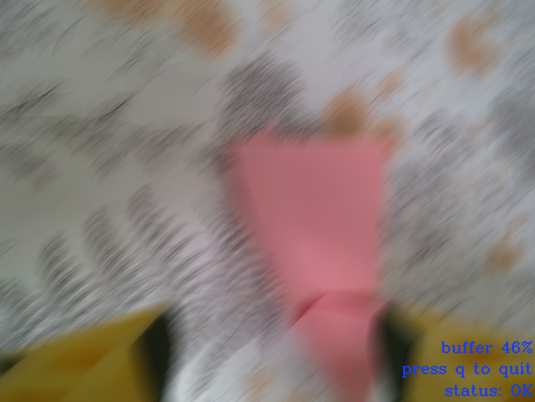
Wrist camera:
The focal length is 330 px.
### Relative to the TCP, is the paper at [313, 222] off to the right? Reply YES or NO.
YES

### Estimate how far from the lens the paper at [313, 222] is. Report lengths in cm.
18.4 cm

